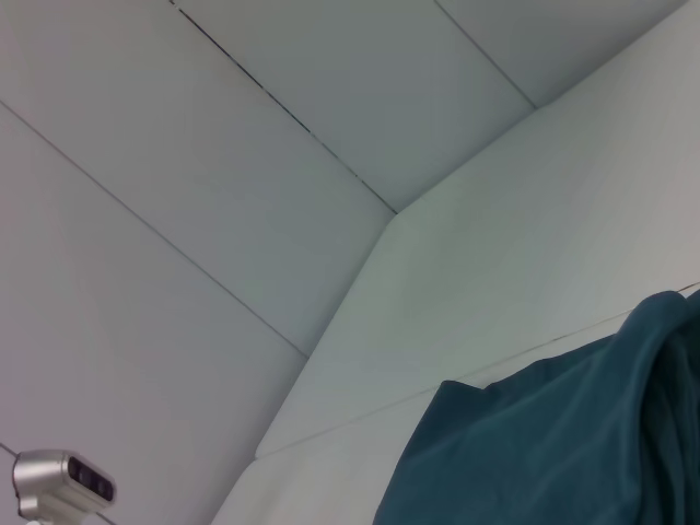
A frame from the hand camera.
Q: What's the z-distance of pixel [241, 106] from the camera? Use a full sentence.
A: Seen from the camera, pixel [241, 106] lies at a depth of 126.9 cm.
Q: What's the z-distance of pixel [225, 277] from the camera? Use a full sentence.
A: Seen from the camera, pixel [225, 277] lies at a depth of 113.6 cm.
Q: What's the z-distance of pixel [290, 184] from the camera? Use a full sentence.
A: Seen from the camera, pixel [290, 184] lies at a depth of 127.7 cm.
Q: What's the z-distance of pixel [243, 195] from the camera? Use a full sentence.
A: Seen from the camera, pixel [243, 195] lies at a depth of 120.9 cm.
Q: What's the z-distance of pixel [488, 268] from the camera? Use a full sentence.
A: Seen from the camera, pixel [488, 268] lies at a depth of 78.5 cm.
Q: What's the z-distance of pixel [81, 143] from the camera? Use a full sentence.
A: Seen from the camera, pixel [81, 143] lies at a depth of 106.8 cm.
